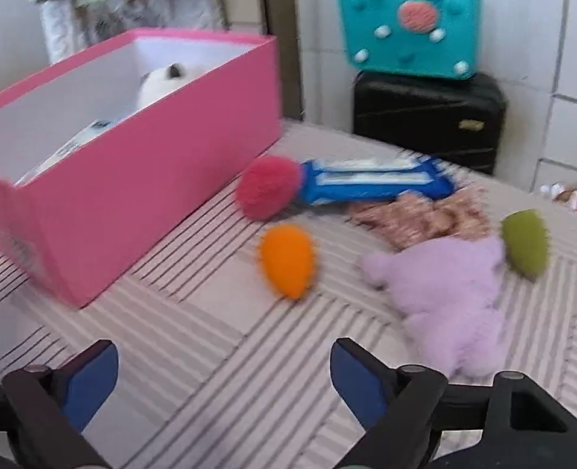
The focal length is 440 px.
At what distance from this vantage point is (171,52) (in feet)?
1.566

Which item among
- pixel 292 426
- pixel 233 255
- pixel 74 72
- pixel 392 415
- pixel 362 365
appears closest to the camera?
pixel 392 415

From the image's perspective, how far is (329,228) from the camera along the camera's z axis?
36.1 cm

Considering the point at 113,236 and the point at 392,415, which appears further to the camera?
the point at 113,236

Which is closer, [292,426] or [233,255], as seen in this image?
[292,426]

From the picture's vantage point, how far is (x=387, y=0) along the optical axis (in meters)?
0.852

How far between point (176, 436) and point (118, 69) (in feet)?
1.409

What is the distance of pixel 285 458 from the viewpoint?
21.7 cm

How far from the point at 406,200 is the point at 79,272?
0.793 ft

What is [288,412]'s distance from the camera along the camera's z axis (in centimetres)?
23.9

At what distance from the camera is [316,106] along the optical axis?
4.271ft

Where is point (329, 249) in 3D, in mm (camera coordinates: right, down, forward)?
(31, 11, 342)

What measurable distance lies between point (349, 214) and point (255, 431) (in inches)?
7.72

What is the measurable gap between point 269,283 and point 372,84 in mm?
771

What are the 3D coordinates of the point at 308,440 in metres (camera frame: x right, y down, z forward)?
(0.014, 0.111, 0.226)

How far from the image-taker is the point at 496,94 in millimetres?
899

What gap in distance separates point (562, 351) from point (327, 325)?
0.552 feet

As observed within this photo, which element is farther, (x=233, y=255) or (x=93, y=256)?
(x=233, y=255)

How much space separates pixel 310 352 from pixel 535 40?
1.040 metres

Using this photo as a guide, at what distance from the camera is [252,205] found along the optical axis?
1.166ft

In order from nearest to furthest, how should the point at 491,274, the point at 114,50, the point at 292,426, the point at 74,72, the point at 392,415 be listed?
the point at 392,415, the point at 292,426, the point at 491,274, the point at 74,72, the point at 114,50

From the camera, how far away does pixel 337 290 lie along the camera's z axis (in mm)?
310

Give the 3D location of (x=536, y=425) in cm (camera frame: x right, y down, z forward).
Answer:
(5.2, 3.8, 7.6)
